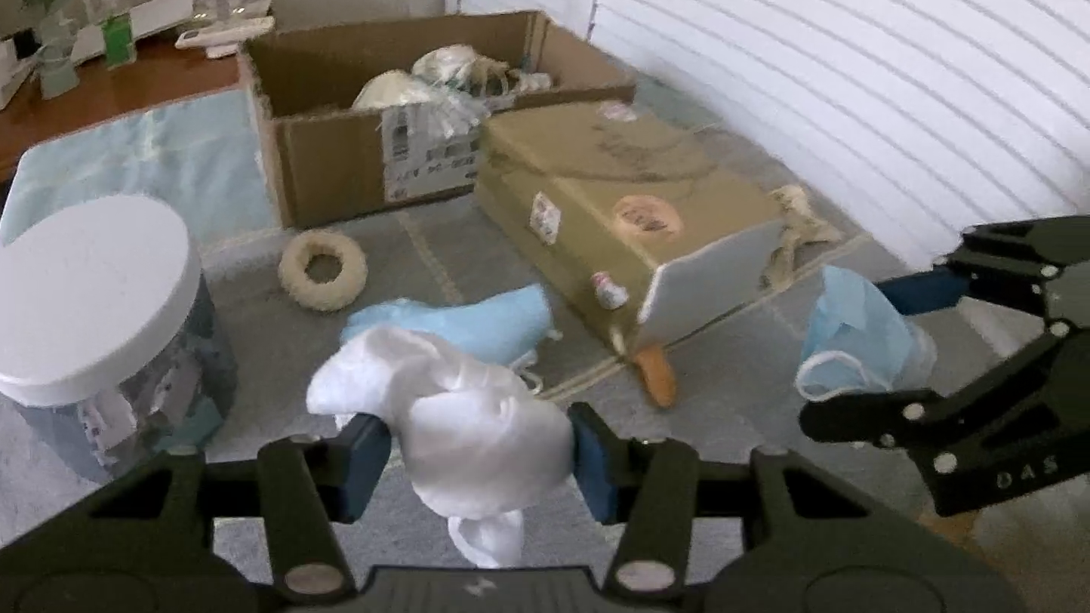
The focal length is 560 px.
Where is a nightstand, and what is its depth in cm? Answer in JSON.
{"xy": [108, 90], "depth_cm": 55.5}
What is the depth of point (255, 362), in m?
0.229
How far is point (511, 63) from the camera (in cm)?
42.4
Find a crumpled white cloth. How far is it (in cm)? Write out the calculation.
Position in the image: (455, 415)
Edge pixels: (357, 335), (535, 503)
Apparent size = √((535 - 357)² + (503 - 335)²) = 245 px
Actual size ≈ 6.2 cm
Distance from the camera = focal length × actual size / apparent size = 560 × 6.2 / 245 = 14.2 cm
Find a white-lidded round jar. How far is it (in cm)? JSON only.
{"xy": [85, 301], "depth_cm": 15.4}
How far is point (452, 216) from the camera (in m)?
0.311
